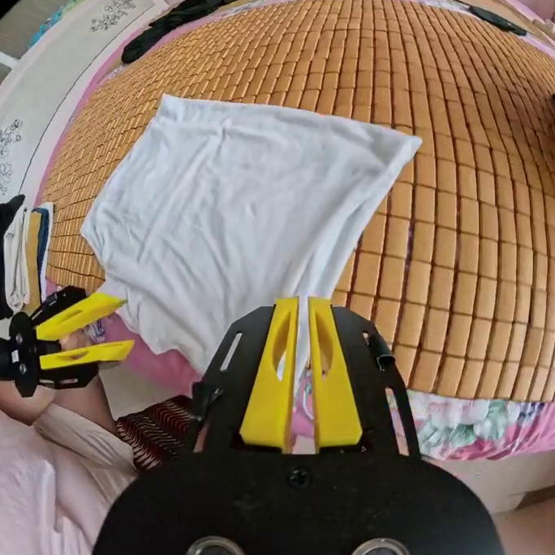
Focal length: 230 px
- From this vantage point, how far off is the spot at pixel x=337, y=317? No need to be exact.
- 10 centimetres.
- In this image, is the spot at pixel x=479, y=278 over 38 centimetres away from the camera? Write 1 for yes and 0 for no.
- 0
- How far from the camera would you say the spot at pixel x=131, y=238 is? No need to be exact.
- 29 centimetres.
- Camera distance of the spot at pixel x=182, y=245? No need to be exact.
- 26 centimetres.
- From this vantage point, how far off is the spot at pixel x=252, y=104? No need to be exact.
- 27 centimetres.
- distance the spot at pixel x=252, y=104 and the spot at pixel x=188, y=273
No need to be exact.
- 24 centimetres.
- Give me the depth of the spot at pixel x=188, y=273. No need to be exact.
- 25 centimetres.
